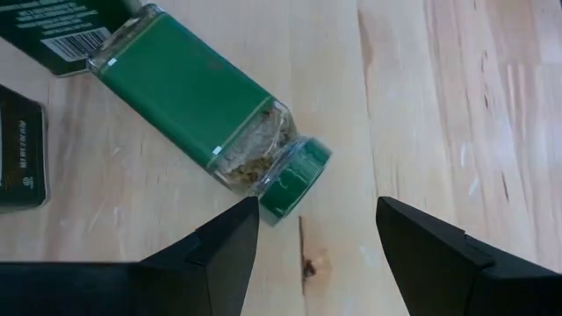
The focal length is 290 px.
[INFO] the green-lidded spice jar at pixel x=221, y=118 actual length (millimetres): 109
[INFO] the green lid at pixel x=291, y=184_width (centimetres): 1.4
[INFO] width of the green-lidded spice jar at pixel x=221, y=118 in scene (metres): 0.041
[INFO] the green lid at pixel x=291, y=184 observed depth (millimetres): 119
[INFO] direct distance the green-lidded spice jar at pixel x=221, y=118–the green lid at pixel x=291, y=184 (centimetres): 4.0
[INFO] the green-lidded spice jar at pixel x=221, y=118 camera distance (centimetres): 11.7
